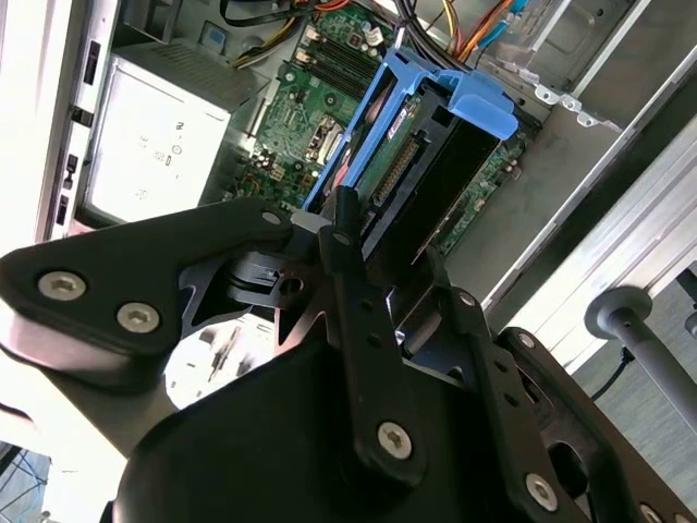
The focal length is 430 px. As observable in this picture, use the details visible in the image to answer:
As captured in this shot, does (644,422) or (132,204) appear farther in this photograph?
(644,422)

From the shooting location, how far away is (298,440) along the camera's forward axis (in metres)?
0.07

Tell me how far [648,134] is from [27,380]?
0.33m

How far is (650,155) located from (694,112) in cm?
3.1

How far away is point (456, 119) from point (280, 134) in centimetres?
33.8

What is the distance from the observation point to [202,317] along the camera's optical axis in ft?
0.33

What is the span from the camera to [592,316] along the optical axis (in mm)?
547

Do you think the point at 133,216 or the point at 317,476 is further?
the point at 133,216

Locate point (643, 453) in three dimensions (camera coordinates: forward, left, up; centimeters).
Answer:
(204.2, -141.8, -93.4)

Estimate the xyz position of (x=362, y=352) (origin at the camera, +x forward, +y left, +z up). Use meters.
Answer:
(0.078, -0.003, -0.017)

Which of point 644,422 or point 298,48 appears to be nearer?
point 298,48

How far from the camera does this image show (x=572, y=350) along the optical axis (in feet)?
1.92

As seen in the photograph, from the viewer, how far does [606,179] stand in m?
0.29

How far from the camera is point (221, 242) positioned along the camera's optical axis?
9.3 cm

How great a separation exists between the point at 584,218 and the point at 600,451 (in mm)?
250

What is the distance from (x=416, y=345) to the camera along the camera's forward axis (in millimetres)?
127

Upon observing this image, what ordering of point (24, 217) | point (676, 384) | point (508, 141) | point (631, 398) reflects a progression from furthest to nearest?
point (631, 398) > point (676, 384) > point (508, 141) > point (24, 217)

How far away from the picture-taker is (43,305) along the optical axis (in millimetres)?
61

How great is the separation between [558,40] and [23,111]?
0.43 meters

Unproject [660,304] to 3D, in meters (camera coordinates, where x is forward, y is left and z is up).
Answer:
(1.512, -1.112, -0.162)

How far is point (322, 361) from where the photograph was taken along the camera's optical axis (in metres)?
0.08

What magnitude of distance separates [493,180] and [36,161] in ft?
1.29

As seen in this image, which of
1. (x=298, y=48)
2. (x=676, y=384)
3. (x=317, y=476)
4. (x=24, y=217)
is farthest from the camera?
(x=676, y=384)
